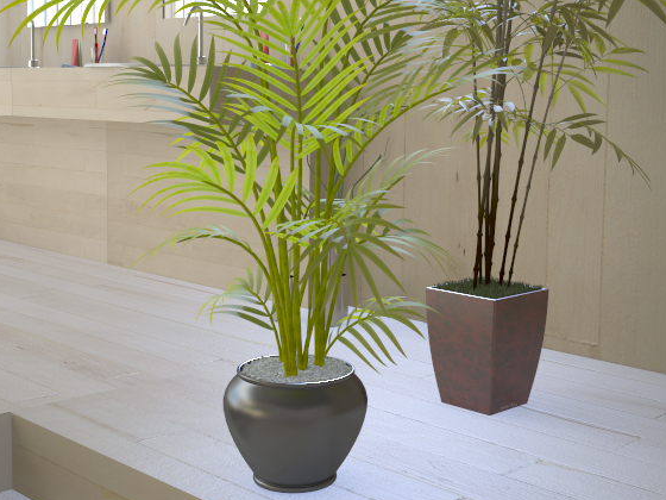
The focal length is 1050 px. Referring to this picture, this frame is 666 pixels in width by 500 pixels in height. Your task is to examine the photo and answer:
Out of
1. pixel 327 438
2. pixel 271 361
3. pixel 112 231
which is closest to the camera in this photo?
pixel 327 438

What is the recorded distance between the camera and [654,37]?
2.60m

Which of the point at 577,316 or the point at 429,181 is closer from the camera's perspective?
the point at 577,316

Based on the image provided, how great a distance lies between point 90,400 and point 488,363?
900 millimetres

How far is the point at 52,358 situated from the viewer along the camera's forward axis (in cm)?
281

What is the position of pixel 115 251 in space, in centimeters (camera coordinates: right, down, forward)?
(-86, 0, 427)

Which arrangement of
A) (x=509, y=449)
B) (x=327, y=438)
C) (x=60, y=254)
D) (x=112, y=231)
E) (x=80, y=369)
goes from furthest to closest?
(x=60, y=254), (x=112, y=231), (x=80, y=369), (x=509, y=449), (x=327, y=438)

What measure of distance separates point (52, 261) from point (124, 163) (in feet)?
1.78

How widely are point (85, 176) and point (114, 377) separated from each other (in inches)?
76.2

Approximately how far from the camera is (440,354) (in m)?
2.39

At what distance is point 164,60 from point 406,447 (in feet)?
2.93

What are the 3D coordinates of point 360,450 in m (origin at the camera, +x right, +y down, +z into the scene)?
(0.06, 0.39, 2.10)

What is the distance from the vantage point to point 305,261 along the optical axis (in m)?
3.45

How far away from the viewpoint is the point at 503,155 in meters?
2.99

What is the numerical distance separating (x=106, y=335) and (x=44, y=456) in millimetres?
849

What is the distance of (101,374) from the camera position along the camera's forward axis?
266 cm

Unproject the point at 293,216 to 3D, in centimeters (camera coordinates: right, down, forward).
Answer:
(-7, -6, 180)

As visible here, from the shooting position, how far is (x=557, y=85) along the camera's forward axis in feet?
8.25

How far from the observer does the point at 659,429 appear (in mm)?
2236

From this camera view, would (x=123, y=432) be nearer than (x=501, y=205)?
Yes

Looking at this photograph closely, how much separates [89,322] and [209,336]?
42 cm

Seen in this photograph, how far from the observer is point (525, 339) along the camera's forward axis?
2348 millimetres

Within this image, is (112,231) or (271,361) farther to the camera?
(112,231)
